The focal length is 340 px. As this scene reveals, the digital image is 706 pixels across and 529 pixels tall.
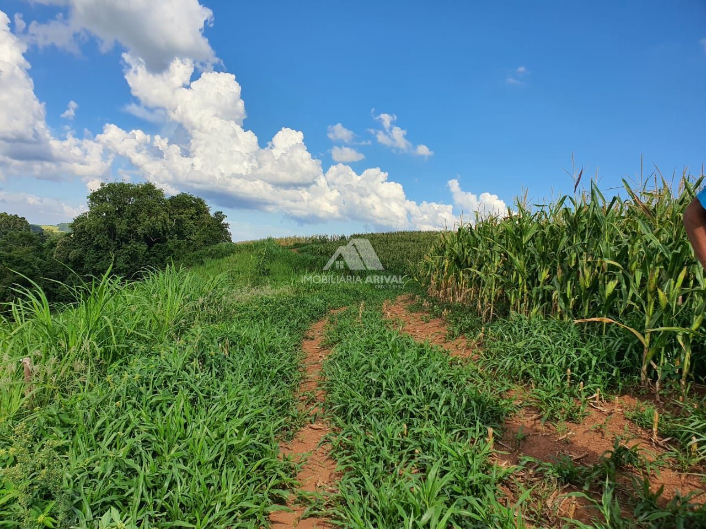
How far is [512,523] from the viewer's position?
5.80 feet

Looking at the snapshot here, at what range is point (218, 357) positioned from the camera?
360 centimetres

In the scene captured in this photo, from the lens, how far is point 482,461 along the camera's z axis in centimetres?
222

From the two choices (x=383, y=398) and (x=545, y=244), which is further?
(x=545, y=244)

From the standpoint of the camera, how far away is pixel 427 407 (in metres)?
2.78

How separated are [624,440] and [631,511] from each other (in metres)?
0.71

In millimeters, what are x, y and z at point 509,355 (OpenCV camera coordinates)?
(1673, 977, 3664)

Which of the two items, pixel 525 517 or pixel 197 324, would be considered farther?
pixel 197 324

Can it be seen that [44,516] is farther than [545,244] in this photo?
No

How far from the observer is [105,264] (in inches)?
967

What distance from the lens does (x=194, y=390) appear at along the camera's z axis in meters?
2.90

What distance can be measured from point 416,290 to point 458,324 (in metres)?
3.70

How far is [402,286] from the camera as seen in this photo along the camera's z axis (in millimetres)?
9734

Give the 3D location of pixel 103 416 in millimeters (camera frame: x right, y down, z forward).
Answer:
(-1742, 1067, 2395)

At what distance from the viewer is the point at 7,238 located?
2583cm

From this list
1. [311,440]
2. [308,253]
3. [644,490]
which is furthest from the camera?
[308,253]

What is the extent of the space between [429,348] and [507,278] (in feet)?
6.23

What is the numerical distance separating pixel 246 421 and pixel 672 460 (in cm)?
301

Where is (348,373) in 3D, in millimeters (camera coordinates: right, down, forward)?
(-42, 1096, 3445)

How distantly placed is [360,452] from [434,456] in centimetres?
50

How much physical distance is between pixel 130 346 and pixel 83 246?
93.0ft

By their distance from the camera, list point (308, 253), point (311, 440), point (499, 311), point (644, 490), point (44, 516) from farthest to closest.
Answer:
point (308, 253)
point (499, 311)
point (311, 440)
point (644, 490)
point (44, 516)

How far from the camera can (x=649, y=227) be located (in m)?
3.30
